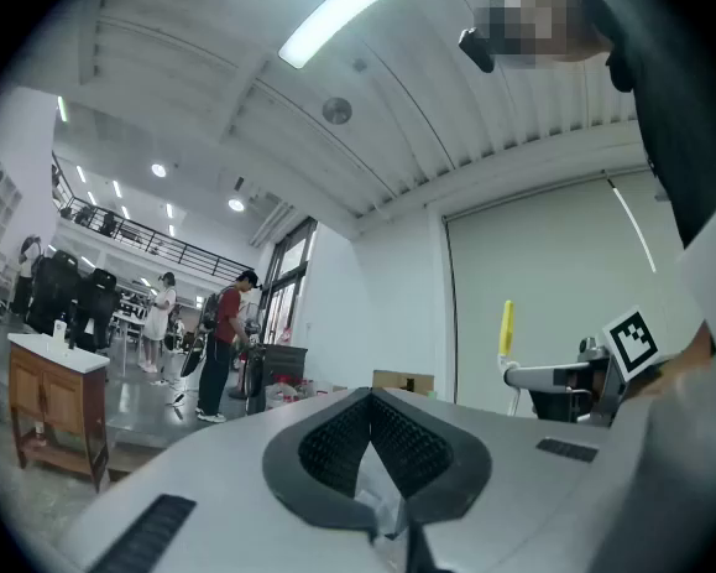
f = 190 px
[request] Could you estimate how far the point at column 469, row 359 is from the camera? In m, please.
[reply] approx. 1.370 metres
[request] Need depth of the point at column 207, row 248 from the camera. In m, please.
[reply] approx. 4.850 metres
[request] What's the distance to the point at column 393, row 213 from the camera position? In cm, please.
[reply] approx. 215.1 centimetres
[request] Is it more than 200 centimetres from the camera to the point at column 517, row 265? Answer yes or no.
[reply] no
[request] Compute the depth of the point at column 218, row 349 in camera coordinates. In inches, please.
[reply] approx. 59.8 inches
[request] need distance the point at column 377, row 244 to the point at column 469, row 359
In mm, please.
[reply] approx. 1627 millimetres
